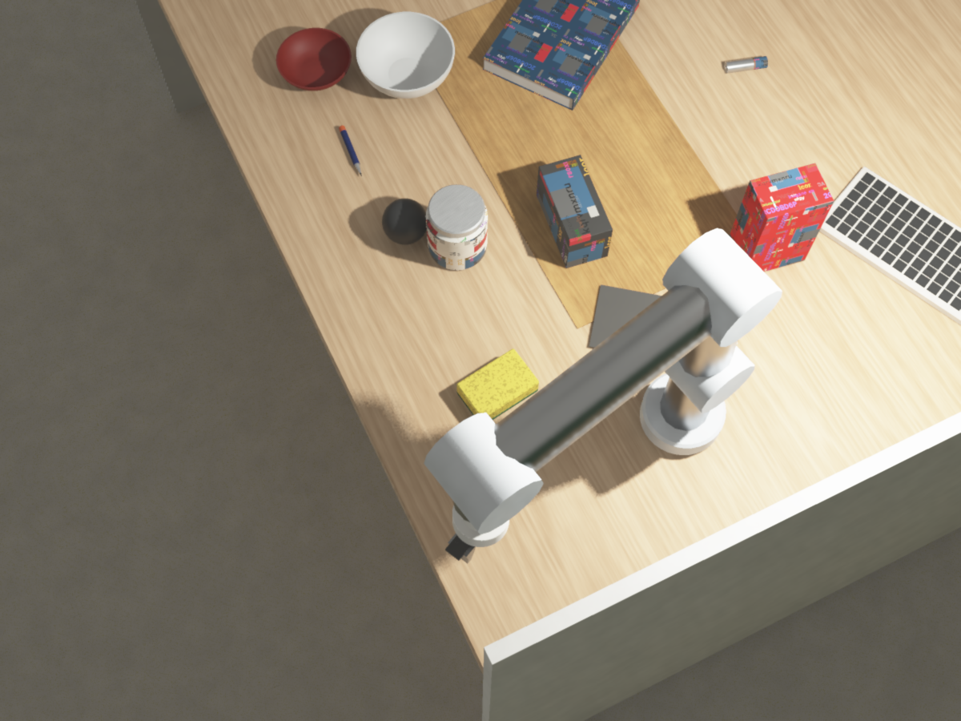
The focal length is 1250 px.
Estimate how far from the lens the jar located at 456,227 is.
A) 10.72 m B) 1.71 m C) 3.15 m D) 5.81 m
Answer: B) 1.71 m
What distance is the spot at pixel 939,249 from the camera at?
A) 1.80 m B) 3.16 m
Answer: A) 1.80 m
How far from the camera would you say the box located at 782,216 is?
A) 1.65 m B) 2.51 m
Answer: A) 1.65 m
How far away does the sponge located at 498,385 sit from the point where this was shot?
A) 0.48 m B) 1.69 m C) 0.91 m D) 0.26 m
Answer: B) 1.69 m
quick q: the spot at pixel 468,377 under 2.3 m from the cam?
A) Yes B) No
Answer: A) Yes
